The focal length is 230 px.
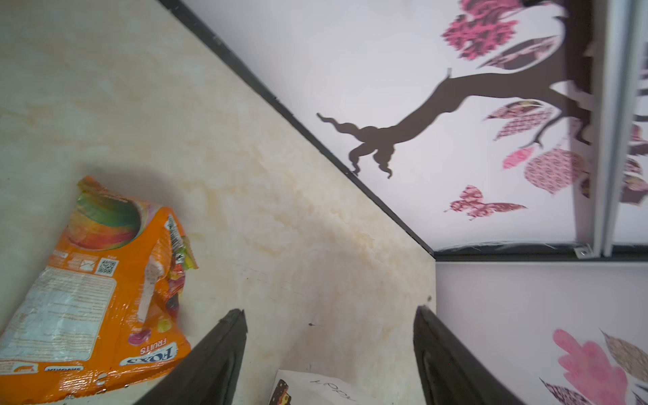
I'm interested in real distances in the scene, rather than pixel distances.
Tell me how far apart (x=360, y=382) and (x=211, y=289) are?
356mm

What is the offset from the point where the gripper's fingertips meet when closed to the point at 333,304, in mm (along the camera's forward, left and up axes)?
(332, -13, -146)

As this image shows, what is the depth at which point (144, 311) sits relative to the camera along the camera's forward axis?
0.196 m

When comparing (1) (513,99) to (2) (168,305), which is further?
(1) (513,99)

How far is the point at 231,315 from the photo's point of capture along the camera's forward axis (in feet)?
0.322

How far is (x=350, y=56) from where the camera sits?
0.353m

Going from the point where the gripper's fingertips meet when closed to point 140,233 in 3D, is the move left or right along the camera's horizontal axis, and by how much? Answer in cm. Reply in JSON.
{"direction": "left", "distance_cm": 16.5}

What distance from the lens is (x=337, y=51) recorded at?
34.9 centimetres

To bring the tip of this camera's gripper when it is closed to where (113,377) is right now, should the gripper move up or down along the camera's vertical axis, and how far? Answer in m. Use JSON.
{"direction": "down", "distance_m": 0.094}

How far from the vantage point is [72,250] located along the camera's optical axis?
17.8 cm

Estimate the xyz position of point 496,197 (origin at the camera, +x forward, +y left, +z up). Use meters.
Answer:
(0.580, -0.435, -0.012)

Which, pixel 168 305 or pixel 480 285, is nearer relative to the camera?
pixel 168 305

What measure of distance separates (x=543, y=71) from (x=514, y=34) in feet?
0.251

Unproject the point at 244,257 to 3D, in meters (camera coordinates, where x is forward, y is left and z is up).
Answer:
(0.315, 0.116, -0.084)

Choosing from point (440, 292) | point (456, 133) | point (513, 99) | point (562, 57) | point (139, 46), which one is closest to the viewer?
point (139, 46)

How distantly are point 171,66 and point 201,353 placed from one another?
13.27 inches

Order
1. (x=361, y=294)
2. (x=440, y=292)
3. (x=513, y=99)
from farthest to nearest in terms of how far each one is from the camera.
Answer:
(x=440, y=292) > (x=361, y=294) > (x=513, y=99)

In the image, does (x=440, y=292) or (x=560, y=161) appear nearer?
(x=560, y=161)

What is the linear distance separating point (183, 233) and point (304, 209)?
0.217 m

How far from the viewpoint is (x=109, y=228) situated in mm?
190

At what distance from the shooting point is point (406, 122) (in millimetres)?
441

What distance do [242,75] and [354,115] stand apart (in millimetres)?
213

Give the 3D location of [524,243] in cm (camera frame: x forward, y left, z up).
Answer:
(73.7, -64.4, -15.6)

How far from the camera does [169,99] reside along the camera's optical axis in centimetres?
28.3

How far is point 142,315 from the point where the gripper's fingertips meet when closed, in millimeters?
194

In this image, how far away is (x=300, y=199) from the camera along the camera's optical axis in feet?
1.356

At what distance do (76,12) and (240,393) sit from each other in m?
0.435
